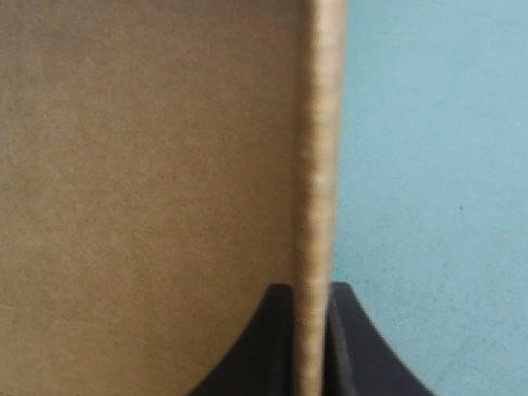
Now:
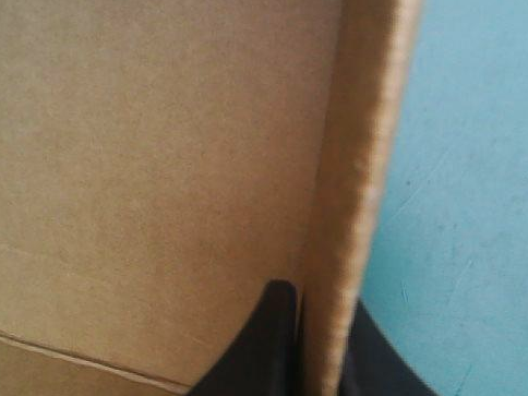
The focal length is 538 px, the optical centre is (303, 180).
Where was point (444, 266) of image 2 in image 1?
hidden
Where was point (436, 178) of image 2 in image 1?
hidden
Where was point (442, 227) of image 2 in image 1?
hidden
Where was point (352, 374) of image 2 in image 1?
on the gripper
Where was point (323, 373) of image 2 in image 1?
on the gripper
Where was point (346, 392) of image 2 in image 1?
on the gripper
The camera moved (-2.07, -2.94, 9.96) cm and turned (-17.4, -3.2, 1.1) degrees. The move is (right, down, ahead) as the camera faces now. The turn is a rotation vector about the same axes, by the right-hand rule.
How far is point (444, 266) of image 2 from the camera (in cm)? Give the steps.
Same point in image 1: hidden, so can't triangulate
Depth by eye ≈ 26.3 cm
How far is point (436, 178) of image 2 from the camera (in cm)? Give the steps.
Same point in image 1: hidden, so can't triangulate
Depth by eye ≈ 26.6 cm
